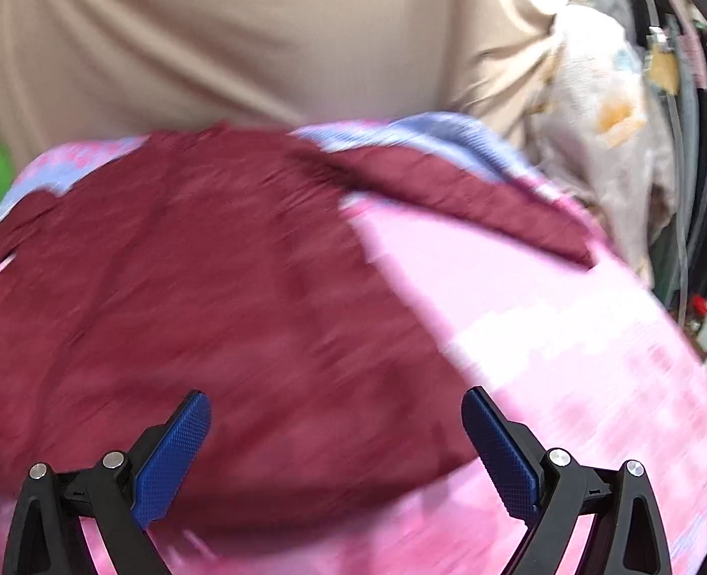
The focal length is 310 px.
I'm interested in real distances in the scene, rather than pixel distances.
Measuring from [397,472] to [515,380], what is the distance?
0.126 meters

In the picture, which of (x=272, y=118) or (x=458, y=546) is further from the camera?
(x=272, y=118)

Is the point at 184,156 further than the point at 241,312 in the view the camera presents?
Yes

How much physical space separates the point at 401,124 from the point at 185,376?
658mm

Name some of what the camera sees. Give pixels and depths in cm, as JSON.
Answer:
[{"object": "maroon fabric", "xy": [194, 290], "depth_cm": 22.2}, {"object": "pink bedding", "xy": [563, 351], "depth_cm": 22.6}]

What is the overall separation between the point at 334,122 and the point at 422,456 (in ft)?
2.216

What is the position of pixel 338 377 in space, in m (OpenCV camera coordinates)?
(-0.008, 0.052, 0.176)

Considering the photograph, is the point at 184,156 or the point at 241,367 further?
the point at 184,156

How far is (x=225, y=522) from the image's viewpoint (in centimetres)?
10.5

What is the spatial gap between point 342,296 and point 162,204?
315 mm

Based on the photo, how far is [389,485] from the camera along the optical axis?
0.410 ft

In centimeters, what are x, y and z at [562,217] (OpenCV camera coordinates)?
(35.3, -12.2, 42.6)

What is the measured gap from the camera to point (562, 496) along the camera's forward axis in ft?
0.159

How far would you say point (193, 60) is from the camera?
433mm

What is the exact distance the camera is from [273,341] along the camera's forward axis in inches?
7.55

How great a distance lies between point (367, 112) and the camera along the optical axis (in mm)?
628

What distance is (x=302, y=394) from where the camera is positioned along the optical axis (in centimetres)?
15.9

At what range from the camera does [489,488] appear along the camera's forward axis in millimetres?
141
